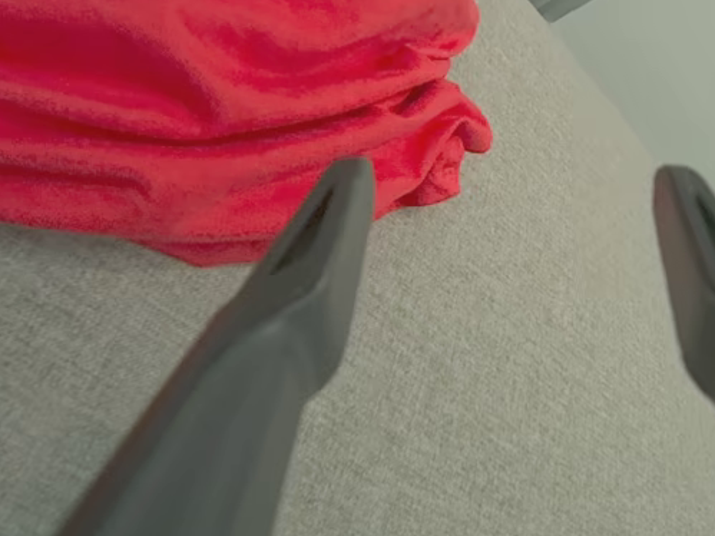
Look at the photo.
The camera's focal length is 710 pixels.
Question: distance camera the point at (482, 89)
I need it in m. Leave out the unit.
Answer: 0.313

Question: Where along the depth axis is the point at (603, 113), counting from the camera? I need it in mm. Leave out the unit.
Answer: 430

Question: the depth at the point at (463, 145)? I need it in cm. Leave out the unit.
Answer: 24.6

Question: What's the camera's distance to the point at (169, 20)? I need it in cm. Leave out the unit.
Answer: 15.0

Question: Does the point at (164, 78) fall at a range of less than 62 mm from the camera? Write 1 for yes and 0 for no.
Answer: 0

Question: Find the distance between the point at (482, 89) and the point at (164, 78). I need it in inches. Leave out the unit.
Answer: 7.6

